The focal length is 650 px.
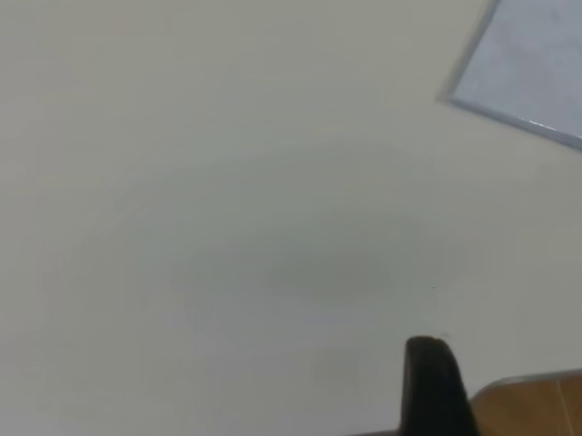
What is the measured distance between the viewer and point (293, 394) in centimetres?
44.9

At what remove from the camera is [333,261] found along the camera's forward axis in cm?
49.5

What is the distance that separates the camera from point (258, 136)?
1.815 ft

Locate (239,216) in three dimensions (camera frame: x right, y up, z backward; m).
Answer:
(-0.040, 0.001, -0.519)

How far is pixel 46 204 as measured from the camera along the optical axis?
0.537m

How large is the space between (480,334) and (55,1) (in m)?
0.491

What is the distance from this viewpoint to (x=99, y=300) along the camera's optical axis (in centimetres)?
49.4

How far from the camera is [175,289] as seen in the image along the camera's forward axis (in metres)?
0.493

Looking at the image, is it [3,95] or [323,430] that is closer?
[323,430]

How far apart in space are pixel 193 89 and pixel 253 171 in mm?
101

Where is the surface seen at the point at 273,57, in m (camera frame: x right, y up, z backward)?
(-0.015, 0.143, -0.590)

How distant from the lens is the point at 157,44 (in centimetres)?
60.6

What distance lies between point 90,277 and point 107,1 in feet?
0.925

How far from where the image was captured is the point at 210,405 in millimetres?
450

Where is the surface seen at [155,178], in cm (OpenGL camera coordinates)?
(-11.0, 3.2, -54.1)

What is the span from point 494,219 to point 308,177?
5.91 inches

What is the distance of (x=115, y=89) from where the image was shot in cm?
58.6

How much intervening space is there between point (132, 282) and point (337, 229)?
6.29 inches

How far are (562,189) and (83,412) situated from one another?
0.391 metres
